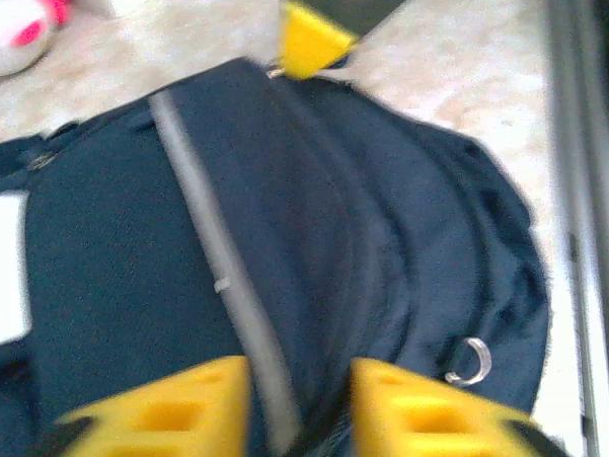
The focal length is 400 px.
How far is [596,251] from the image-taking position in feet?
0.850

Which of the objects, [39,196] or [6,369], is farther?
[39,196]

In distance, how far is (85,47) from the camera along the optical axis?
470 mm

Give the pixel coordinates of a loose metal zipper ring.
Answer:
(471,359)

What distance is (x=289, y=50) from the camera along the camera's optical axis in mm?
181

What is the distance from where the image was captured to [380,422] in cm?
6.4

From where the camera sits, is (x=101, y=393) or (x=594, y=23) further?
(x=594, y=23)

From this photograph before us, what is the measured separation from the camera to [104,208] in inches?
7.93

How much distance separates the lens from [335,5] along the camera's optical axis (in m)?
0.161

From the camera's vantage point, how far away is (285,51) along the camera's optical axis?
18.3 centimetres

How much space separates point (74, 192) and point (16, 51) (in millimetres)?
332

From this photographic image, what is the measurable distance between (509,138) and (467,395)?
295mm

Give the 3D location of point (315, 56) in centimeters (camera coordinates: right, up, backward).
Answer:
(0.5, 7.8, -18.0)

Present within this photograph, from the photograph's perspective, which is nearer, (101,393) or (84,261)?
(101,393)

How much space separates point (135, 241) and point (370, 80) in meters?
0.274

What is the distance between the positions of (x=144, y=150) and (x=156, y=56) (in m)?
0.279

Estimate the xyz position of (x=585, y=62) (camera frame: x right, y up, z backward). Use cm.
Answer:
(24.5, 14.5, -35.2)

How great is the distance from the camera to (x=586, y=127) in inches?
12.44
